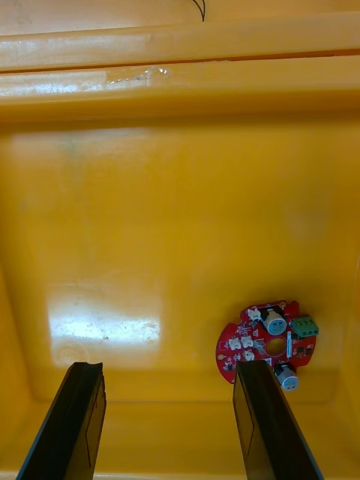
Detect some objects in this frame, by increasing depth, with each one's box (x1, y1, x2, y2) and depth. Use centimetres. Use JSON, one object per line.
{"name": "yellow plastic bin", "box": [0, 14, 360, 480], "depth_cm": 22.3}
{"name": "red circuit board", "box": [215, 301, 316, 383], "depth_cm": 24.4}

